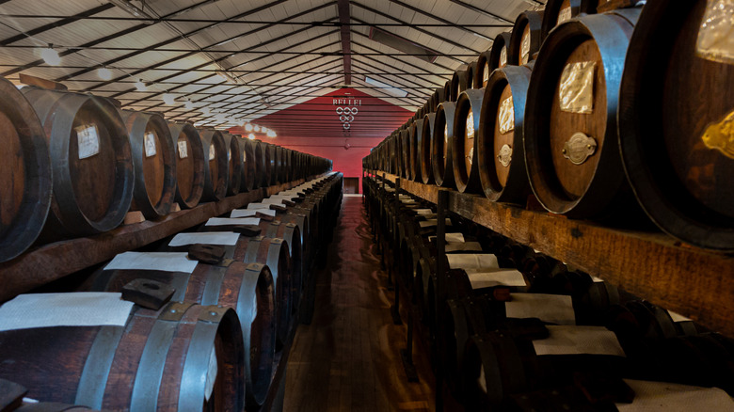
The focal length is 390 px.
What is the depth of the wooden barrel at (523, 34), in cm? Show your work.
Edges: (527, 11), (522, 65)
Physical size ≈ 31.4 cm
Apparent size = sqrt((527 - 522)^2 + (65 - 11)^2) = 54 px
Distance from the camera = focal length * physical size / apparent size = 390 * 31.4 / 54 = 226.8 cm
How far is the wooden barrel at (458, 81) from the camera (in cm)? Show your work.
Edges: (468, 65), (449, 100)
Physical size ≈ 32.6 cm
Apparent size = sqrt((468 - 449)^2 + (100 - 65)^2) = 40 px
Distance from the camera = focal length * physical size / apparent size = 390 * 32.6 / 40 = 317.9 cm
